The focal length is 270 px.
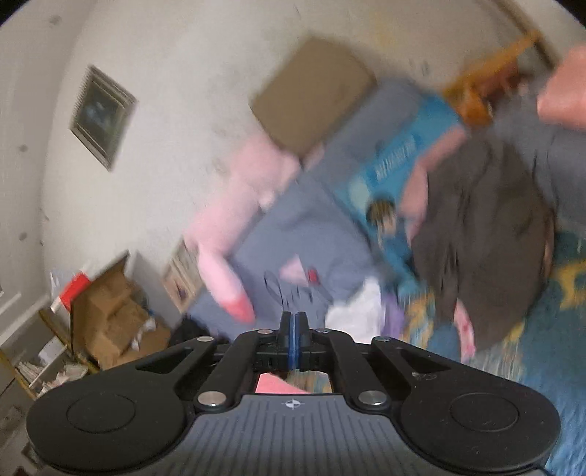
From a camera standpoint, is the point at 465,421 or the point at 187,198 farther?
the point at 187,198

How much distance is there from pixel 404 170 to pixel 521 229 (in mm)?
333

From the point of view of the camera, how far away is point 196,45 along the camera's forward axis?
817 mm

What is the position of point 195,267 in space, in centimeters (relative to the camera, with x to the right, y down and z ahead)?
(-48.3, 6.2, 127.5)

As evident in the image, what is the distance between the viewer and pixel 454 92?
54.0cm

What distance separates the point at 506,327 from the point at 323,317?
0.672 m

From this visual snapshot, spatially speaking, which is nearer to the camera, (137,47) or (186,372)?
(186,372)

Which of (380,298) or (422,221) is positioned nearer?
(422,221)

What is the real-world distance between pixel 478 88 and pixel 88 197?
77.72 inches

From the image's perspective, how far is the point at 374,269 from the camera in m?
0.809

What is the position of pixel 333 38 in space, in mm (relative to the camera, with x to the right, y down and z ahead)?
(137, -754, 716)

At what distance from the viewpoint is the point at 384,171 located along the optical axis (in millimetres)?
651

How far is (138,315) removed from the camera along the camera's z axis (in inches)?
52.07

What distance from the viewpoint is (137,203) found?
125.9 centimetres

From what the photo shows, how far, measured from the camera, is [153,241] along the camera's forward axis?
1352mm

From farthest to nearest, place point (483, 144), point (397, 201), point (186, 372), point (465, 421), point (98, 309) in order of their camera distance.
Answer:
point (98, 309)
point (397, 201)
point (483, 144)
point (186, 372)
point (465, 421)

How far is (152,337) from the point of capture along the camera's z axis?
1.316 m

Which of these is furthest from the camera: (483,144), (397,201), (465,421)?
(397,201)

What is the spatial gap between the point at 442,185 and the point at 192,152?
98.7cm

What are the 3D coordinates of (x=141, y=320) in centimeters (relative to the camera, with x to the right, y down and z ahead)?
(-84.8, 36.5, 131.7)

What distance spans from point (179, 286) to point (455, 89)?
1.499 metres

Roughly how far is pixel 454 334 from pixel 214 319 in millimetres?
1053

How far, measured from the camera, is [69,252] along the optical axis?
65.82 inches
